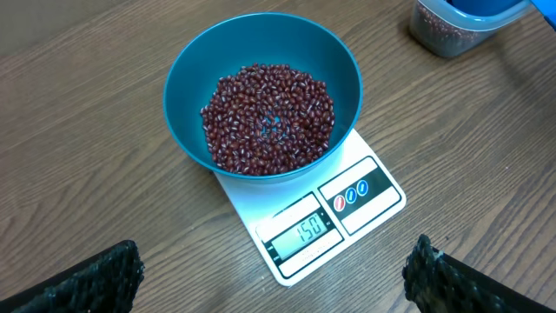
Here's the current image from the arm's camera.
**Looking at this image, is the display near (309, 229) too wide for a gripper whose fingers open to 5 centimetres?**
No

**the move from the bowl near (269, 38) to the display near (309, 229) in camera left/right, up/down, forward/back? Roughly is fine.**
4 centimetres to the right, 19 centimetres down and 2 centimetres back

